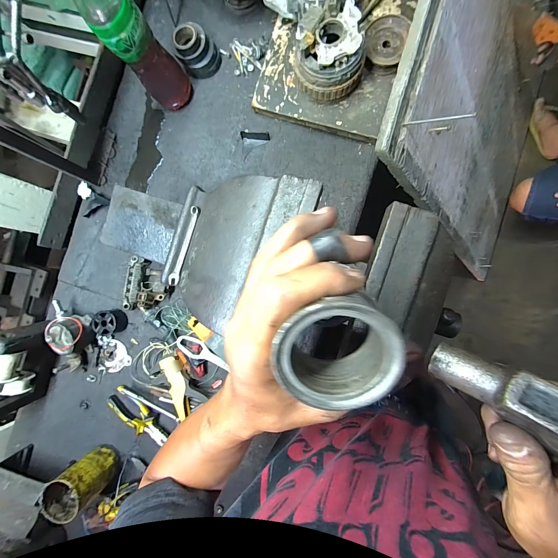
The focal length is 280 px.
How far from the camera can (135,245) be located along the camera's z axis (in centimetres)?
44.0

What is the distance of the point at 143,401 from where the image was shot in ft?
1.921

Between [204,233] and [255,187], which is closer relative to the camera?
[255,187]

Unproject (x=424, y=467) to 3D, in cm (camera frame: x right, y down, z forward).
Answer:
(15.1, 19.6, 28.7)

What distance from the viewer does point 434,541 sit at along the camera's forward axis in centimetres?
20.9

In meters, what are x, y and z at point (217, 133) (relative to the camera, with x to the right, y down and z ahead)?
(-0.133, -0.312, 0.592)

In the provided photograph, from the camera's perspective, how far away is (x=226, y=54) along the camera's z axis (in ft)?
1.923

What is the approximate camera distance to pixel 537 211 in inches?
37.89

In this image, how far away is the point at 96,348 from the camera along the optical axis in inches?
23.82

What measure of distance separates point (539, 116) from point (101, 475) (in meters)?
2.077

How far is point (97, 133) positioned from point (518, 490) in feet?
2.739

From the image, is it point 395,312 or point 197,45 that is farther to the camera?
point 197,45

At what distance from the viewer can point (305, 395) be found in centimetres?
14.7

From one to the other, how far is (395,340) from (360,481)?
20.0cm

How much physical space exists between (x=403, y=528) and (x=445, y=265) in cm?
23.7

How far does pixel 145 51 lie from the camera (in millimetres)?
466

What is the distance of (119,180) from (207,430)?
589 millimetres

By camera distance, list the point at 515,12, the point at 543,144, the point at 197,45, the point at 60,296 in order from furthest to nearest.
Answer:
the point at 543,144, the point at 515,12, the point at 60,296, the point at 197,45

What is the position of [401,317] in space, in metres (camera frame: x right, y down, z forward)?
(0.123, 0.039, 0.279)

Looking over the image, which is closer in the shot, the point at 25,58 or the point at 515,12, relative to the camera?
the point at 515,12

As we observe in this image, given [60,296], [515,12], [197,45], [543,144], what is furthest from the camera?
[543,144]

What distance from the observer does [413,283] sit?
0.274 m

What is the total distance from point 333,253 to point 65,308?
26.77 inches
